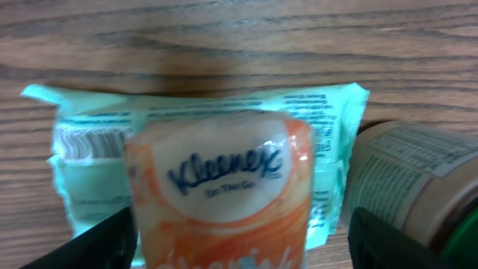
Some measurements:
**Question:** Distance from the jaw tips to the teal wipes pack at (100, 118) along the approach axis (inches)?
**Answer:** It's 0.4 inches.

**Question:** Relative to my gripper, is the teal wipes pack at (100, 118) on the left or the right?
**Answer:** Pretty sure it's left.

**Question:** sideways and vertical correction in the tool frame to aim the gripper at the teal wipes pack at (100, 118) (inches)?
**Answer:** Move 1.9 inches to the left and 1.6 inches up.

